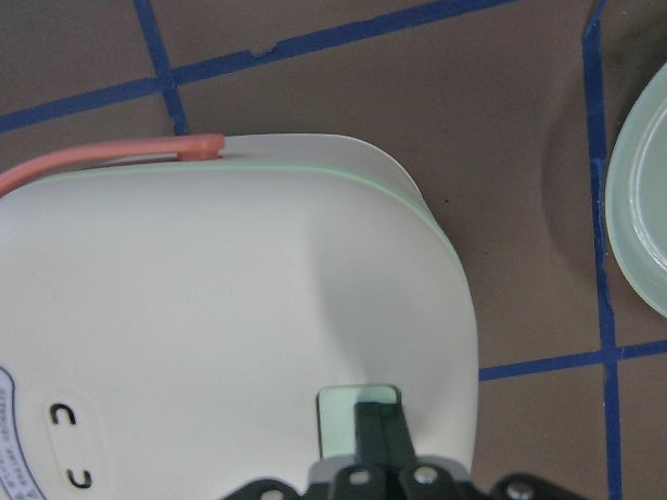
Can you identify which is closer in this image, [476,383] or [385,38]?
[476,383]

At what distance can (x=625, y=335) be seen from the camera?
33.2 cm

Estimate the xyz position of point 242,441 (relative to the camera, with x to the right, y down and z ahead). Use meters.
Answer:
(-0.029, 0.060, 0.158)

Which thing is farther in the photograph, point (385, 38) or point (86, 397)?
point (385, 38)

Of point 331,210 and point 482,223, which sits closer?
point 331,210

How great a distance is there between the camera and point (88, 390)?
15.7 centimetres

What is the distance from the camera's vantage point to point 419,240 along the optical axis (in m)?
0.153

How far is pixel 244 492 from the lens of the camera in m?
0.108

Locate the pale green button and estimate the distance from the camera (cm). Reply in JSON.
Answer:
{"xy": [338, 421], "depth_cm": 15.3}

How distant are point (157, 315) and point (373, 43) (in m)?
0.208

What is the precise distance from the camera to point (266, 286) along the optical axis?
0.473ft

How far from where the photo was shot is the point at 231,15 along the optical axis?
0.288 meters

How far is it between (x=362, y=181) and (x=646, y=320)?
270mm

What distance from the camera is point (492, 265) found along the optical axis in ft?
1.063

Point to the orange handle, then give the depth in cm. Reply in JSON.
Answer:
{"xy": [191, 146], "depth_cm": 17.3}

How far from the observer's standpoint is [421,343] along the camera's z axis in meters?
0.152

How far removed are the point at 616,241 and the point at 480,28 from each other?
145mm

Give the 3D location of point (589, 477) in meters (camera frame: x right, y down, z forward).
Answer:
(0.193, 0.172, 0.372)
